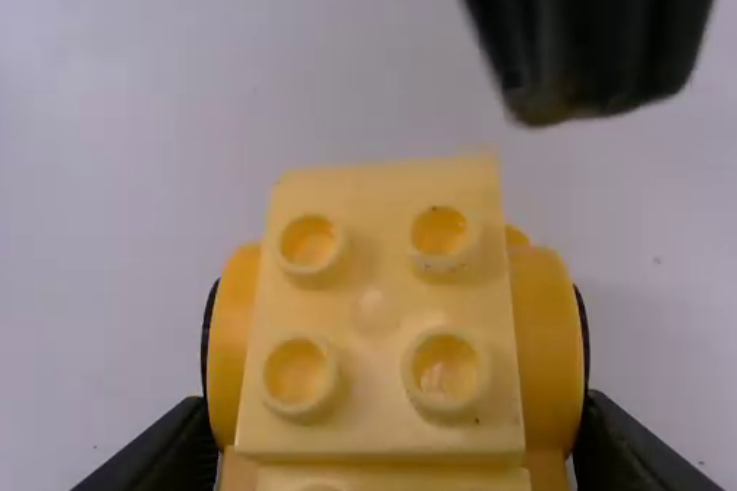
How far away from the viewer does the yellow assembly at (374, 314) sit? Tell me briefly. Looks like 7.3 centimetres.
Which way, up or down in the wrist camera picture, should the jaws move so they point straight at the yellow assembly at (374, 314)? Tell me briefly. I'd say up.
The yellow assembly at (374, 314) sideways from the fingers: how far? Tell me briefly. My estimate is 0.2 centimetres to the left.
